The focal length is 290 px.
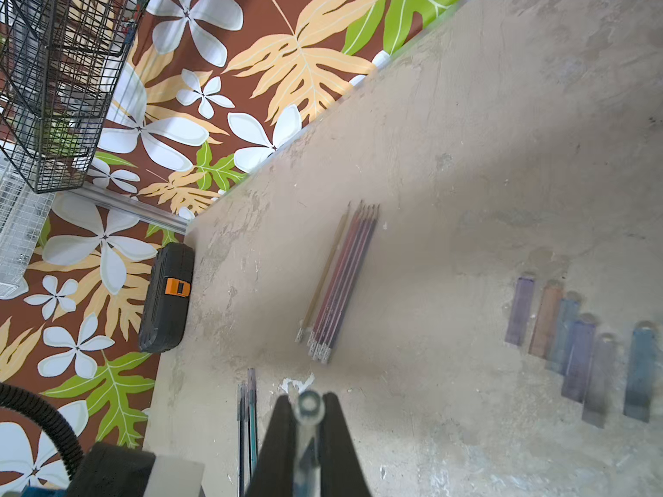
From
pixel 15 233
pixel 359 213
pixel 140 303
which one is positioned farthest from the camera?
pixel 140 303

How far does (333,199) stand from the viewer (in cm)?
41.9

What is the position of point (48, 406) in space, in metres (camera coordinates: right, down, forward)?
(-0.170, 0.088, 0.158)

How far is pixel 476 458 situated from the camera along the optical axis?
0.231 meters

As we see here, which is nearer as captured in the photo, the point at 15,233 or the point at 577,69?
the point at 577,69

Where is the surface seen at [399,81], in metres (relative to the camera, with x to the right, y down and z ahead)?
(0.086, -0.204, 0.393)

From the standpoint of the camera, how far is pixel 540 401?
0.216m

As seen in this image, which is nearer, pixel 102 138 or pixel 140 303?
pixel 102 138

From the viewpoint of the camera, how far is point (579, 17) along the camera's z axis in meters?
0.267

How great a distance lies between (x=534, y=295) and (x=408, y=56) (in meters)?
0.316

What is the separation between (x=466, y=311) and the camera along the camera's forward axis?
26.2 cm

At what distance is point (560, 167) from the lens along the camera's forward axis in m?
0.246

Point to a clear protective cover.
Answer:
(308, 420)

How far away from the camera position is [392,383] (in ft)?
0.944

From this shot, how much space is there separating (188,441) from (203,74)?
609 millimetres

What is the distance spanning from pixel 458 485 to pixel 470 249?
6.84 inches

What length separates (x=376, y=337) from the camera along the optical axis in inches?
12.36

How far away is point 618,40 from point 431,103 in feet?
0.479
